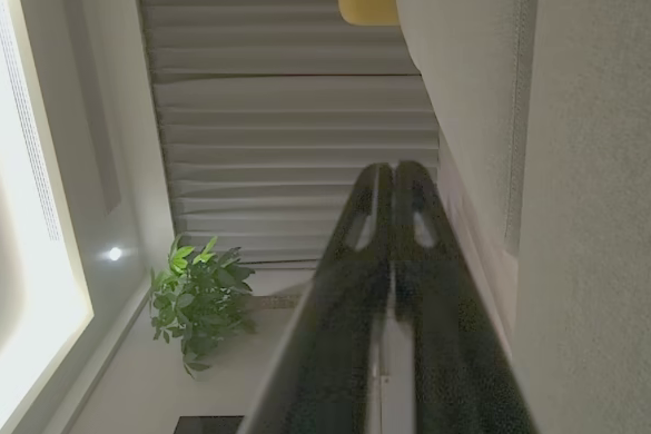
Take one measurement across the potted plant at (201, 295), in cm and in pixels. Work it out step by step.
Real size: about 75.4 cm
Opposite edges: (201, 250), (203, 369)
Size in pixels = sqrt((203 - 201)^2 + (369 - 250)^2) = 119 px
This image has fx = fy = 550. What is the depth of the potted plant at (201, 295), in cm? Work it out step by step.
Distance = focal length * real size / size in pixels = 550 * 75.4 / 119 = 348.5 cm
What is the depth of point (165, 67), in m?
3.952
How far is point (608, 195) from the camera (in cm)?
26.9
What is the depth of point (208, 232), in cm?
438.4
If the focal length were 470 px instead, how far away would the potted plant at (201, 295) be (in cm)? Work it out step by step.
Distance = focal length * real size / size in pixels = 470 * 75.4 / 119 = 297.8 cm
